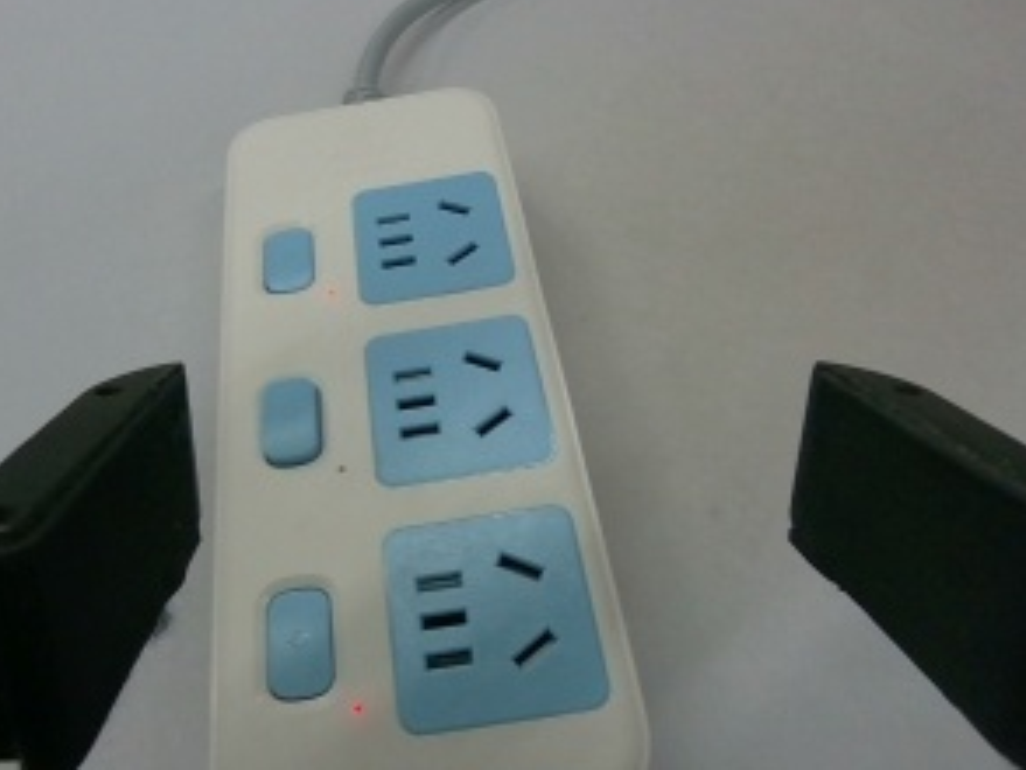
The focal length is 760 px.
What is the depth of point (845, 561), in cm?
8.9
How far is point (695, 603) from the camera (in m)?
0.16
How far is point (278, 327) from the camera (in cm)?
16.9
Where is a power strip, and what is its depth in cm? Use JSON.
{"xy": [418, 649], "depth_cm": 13.5}
